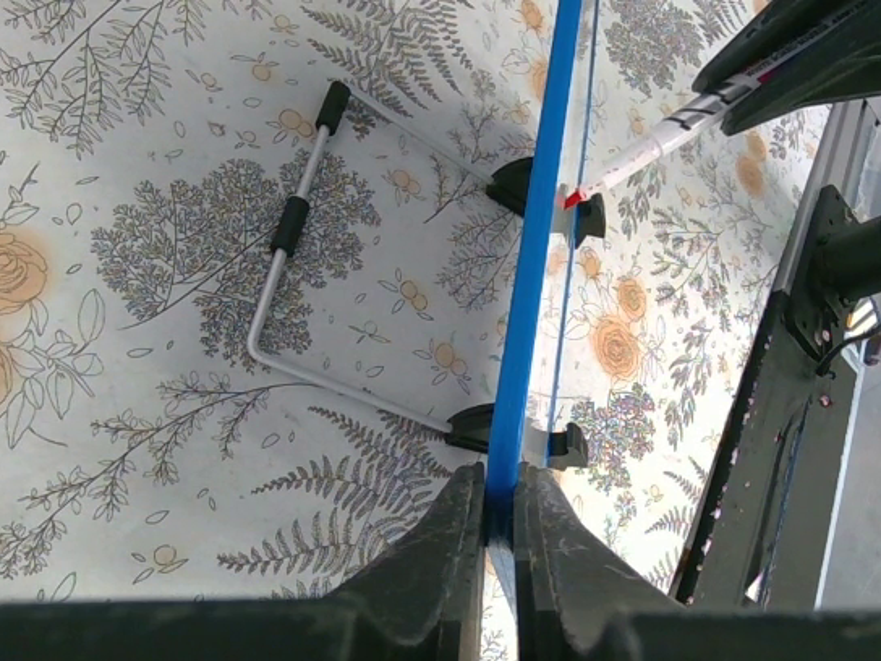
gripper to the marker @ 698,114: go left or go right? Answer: Right
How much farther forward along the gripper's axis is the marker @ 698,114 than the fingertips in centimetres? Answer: 12.7 cm
